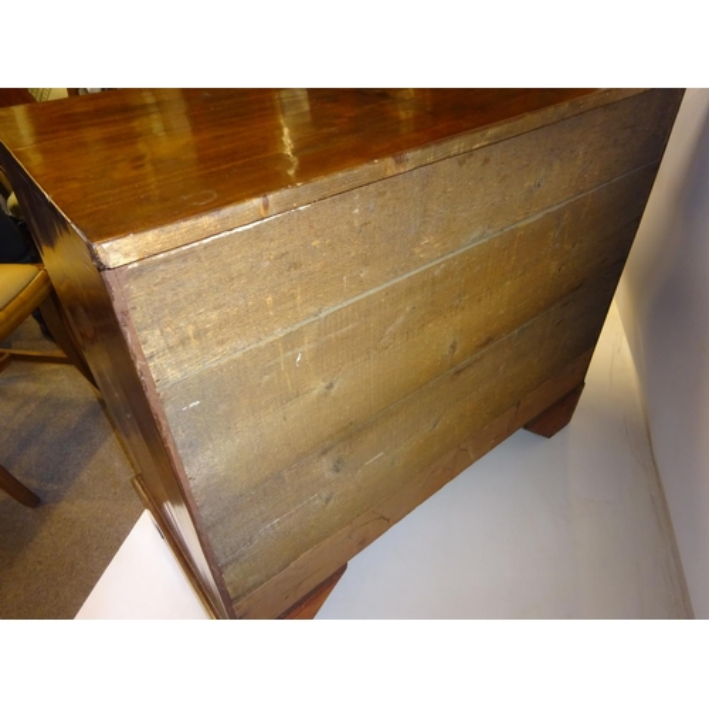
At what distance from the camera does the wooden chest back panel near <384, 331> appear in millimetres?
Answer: 1111 mm.
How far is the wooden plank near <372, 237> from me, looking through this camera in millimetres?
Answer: 1003 mm.
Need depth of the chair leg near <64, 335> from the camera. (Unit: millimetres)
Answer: 2216 mm.
